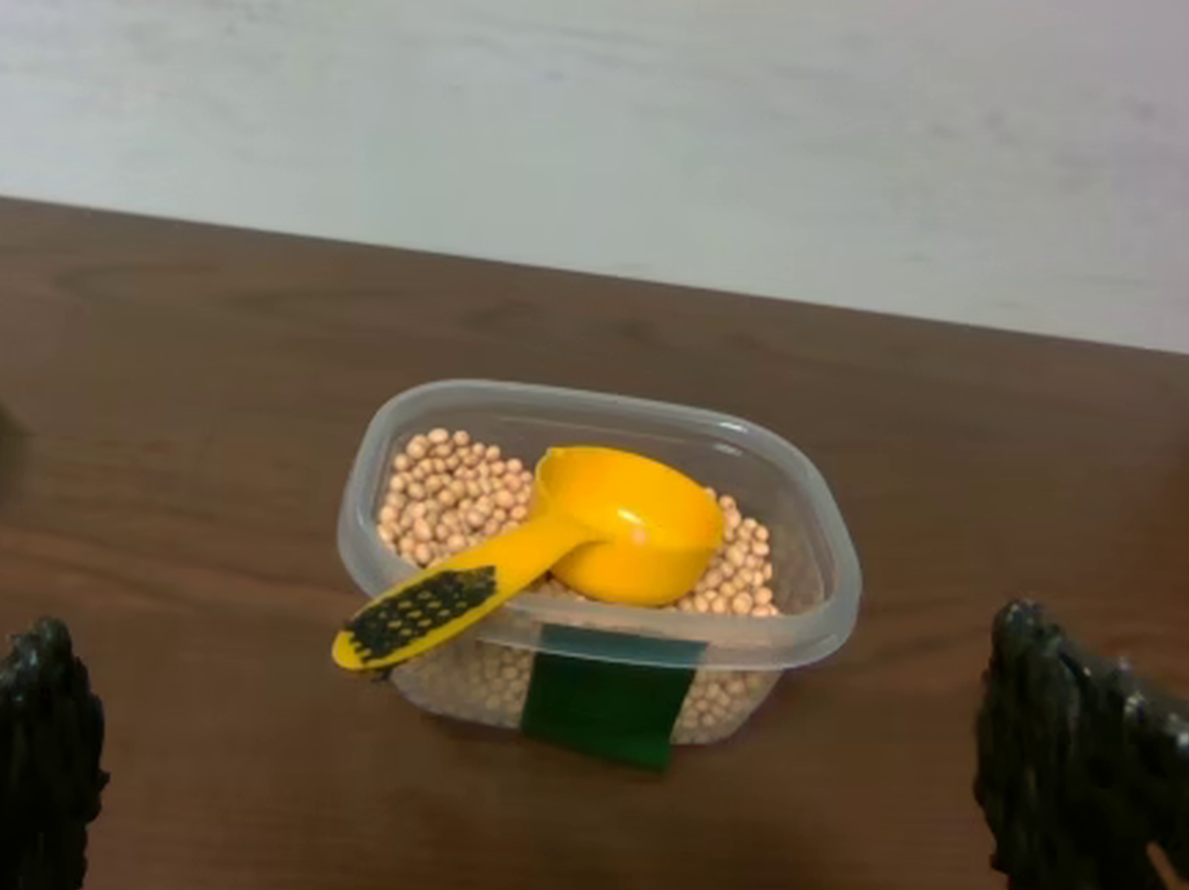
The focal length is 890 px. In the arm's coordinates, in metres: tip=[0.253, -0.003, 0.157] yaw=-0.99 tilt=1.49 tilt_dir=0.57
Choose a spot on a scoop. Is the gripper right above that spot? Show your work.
Scoop: pixel (624, 528)
Spot straight below the gripper: below the image
Offset right in the image ≈ 0.042 m
Offset up in the image ≈ 0.161 m
Image right, in the arm's axes = (cos(yaw), sin(yaw)) = (cos(-0.99), sin(-0.99)) = (0.549, -0.836)
Image up, in the arm's axes = (-sin(yaw), cos(yaw)) = (0.836, 0.549)
Move = offset right × image right + offset up × image up = 0.042 × (0.549, -0.836) + 0.161 × (0.836, 0.549) = (0.158, 0.053) m
Target = tip + move = (0.253, -0.003) + (0.158, 0.053) = (0.411, 0.050) m
Distance to move = √(0.158² + 0.053²) = 0.167 m
Lined up (within 0.02 m)? 0.167 ≥ 0.02, so no
